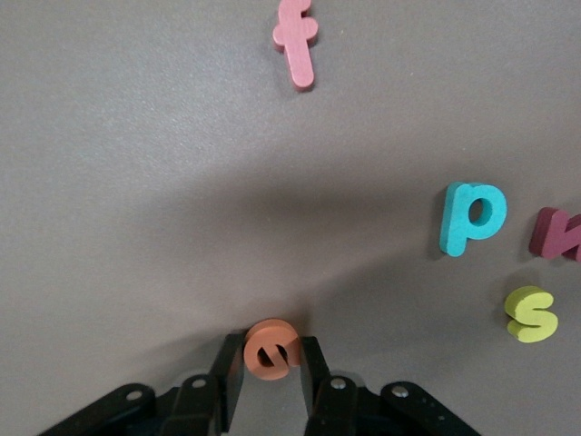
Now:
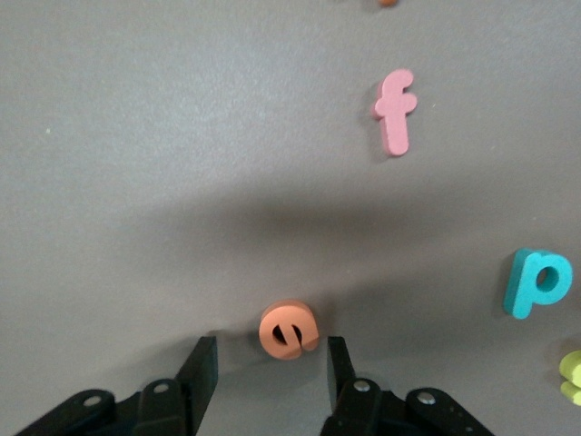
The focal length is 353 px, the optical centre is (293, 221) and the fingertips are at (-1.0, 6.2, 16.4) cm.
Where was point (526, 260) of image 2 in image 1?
[456, 192]
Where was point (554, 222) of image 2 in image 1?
[484, 152]
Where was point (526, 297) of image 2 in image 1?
[459, 232]
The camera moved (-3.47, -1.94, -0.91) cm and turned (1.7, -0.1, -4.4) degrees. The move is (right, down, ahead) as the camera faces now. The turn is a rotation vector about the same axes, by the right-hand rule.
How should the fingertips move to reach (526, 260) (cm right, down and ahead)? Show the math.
In image 1: (456, 192)
Lens distortion: small
Without the rotation = (456, 192) rotated by (-1.7, 0.1, 4.4) degrees = (458, 215)
Disparity in x = 458 - 526 = -68 px
Pixels from centre = 458 - 293 = 165 px
Depth = (focal length * move right - pixels from centre * move ahead) / disparity = (353 * (-3.47) - 165 * (-0.91)) / (-68) = (-1224.91 - (-150.15)) / (-68) = -1074.76 / (-68) = 15.8 cm
Right of the camera = (x - centre x) * depth / focal length = (526 - 293) * 15.8 / 353 = 10.4 cm
Down from the camera = (y - centre y) * depth / focal length = (260 - 221) * 15.8 / 353 = 1.7 cm
Offset = (right, down, depth) - fingertips = (10.4, 1.7, 15.8) - (-1.0, 6.2, 16.4) = (11.4, -4.5, -0.6) cm
Between the fingers? no
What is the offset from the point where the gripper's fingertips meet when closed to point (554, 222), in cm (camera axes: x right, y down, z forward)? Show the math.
In image 1: (484, 152)
Lens distortion: small
Without the rotation = (484, 152) rotated by (-1.7, 0.1, 4.4) degrees = (488, 178)
Disparity in x = 488 - 554 = -66 px
Pixels from centre = 488 - 293 = 195 px
Depth = (focal length * move right - pixels from centre * move ahead) / disparity = (353 * (-3.47) - 195 * (-0.91)) / (-66) = (-1224.91 - (-177.45)) / (-66) = -1047.46 / (-66) = 15.9 cm
Right of the camera = (x - centre x) * depth / focal length = (554 - 293) * 15.9 / 353 = 11.8 cm
Down from the camera = (y - centre y) * depth / focal length = (222 - 221) * 15.9 / 353 = 0.0 cm
Offset = (right, down, depth) - fingertips = (11.8, 0.0, 15.9) - (-1.0, 6.2, 16.4) = (12.8, -6.2, -0.5) cm
Between the fingers? no
